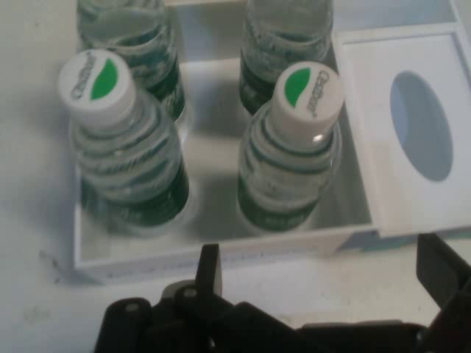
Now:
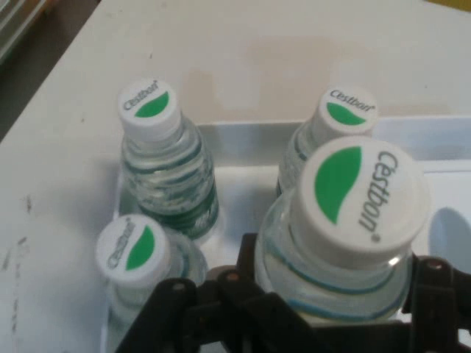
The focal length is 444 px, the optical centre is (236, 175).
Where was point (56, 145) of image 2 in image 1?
[10, 52]
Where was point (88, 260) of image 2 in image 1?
[57, 160]
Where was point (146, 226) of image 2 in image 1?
[108, 60]
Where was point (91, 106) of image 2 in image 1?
[43, 10]
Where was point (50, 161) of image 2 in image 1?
[6, 67]
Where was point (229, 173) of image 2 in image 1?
[193, 68]
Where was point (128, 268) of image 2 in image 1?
[93, 97]
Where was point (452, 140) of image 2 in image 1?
[410, 16]
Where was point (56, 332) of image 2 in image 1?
[32, 228]
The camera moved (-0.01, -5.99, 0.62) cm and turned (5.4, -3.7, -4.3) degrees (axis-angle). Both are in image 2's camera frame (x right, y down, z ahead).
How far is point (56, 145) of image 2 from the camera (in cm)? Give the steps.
In image 1: (10, 52)
Lens distortion: small
Corrected for the turn = (10, 52) rotated by (-5.4, 3.7, 4.3) degrees = (57, 84)
Shift in y = 84 - 145 = -61 px
Pixels from centre = 84 - 175 = -91 px
Depth = (focal length · move down - pixels from centre · move ahead) / shift = (444 · (-5.99) - (-91) · 0.62) / (-61) = (-2659.56 - (-56.42)) / (-61) = -2603.14 / (-61) = 42.7 cm
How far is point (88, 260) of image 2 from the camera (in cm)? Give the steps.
In image 1: (57, 160)
Lens distortion: small
Corrected for the turn = (57, 160) rotated by (-5.4, 3.7, 4.3) degrees = (90, 190)
Shift in y = 190 - 260 = -70 px
Pixels from centre = 190 - 175 = 15 px
Depth = (focal length · move down - pixels from centre · move ahead) / shift = (444 · (-5.99) - 15 · 0.62) / (-70) = (-2659.56 - 9.3) / (-70) = -2668.86 / (-70) = 38.1 cm
